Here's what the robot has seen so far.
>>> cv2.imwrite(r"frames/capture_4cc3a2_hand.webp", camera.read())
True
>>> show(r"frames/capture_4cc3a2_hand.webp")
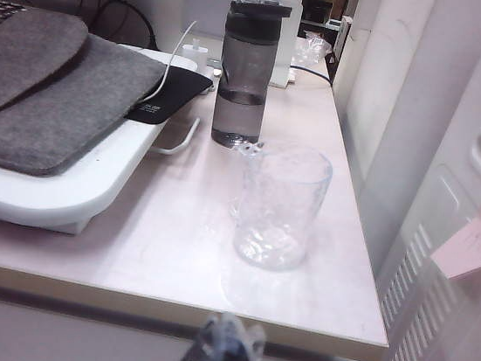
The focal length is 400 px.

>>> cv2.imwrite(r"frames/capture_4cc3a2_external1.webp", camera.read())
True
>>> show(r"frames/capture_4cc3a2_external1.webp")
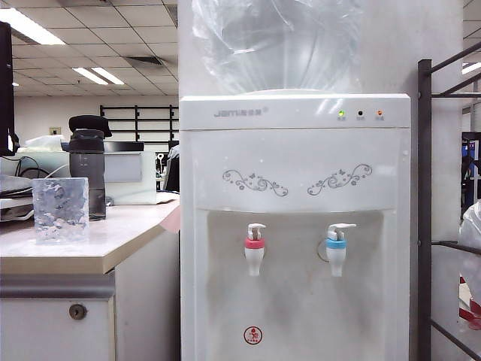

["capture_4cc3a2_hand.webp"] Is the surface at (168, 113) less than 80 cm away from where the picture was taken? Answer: yes
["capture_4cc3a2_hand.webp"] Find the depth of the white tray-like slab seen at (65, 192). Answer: approx. 32.6 cm
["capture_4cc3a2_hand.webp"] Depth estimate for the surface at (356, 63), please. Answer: approx. 82.1 cm
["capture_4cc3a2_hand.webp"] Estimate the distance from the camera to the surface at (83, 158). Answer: approx. 36.7 cm
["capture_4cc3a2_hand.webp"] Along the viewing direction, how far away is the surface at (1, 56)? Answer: approx. 47.3 cm
